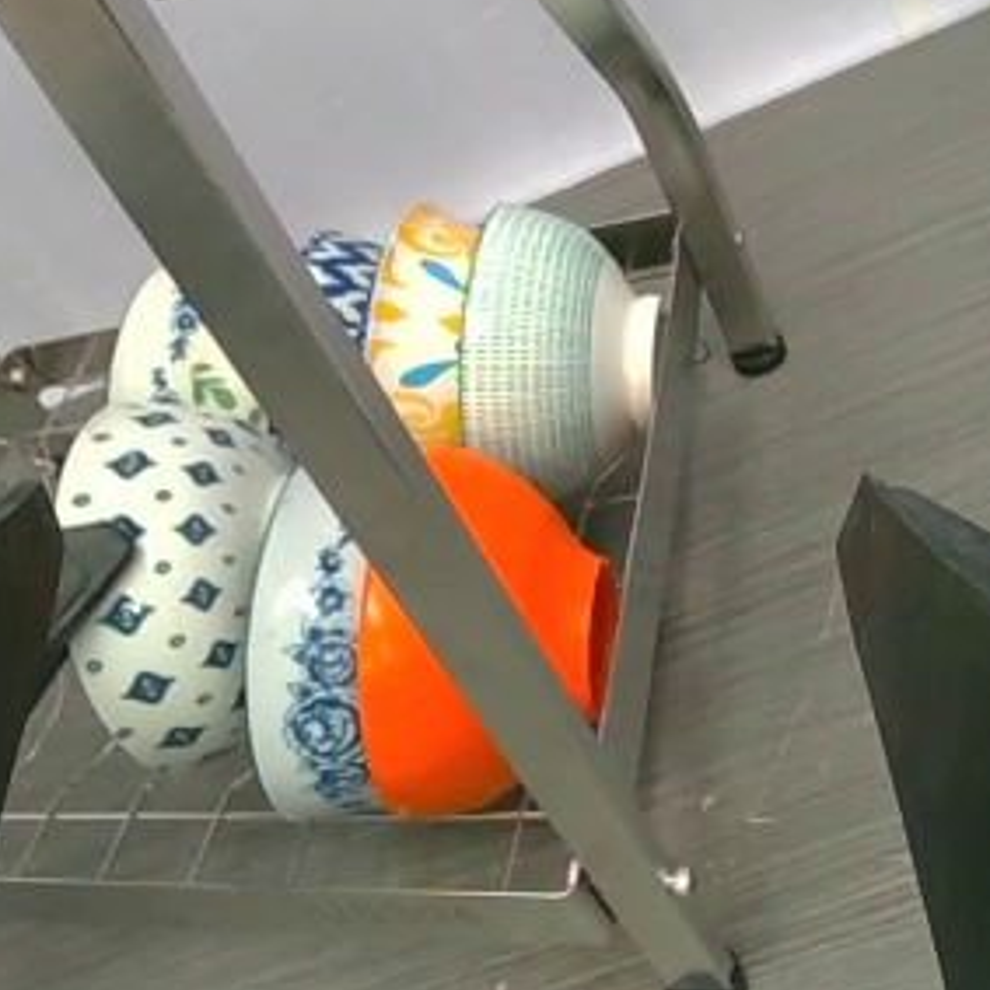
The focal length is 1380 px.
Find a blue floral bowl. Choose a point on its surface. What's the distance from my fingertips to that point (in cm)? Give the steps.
Where the fingertips would meet: pixel (444, 517), depth ≈ 14.9 cm
Blue floral bowl: pixel (309, 753), depth ≈ 38.2 cm
Ahead = object depth - fingertip depth = 38.2 - 14.9 = 23.3 cm
Right of the fingertips ≈ -4.1 cm
Down from the fingertips ≈ 9.4 cm
Total distance = sqrt(ahead^2 + right^2 + down^2) = sqrt(23.3^2 + (-4.1)^2 + 9.4^2) = 25.5 cm
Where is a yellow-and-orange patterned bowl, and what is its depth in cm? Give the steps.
Position in the image: (418, 320)
Edge pixels: (373, 318), (460, 326)
Size in the image = sqrt((460 - 373)^2 + (326 - 318)^2) = 87 px
Physical size ≈ 2.9 cm
Distance = focal length * physical size / size in the image = 1380 * 2.9 / 87 = 46.0 cm
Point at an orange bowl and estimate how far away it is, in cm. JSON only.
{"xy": [432, 753], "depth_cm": 37.2}
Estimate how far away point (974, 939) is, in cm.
11.3
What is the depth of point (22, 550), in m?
0.141
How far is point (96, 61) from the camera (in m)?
0.203
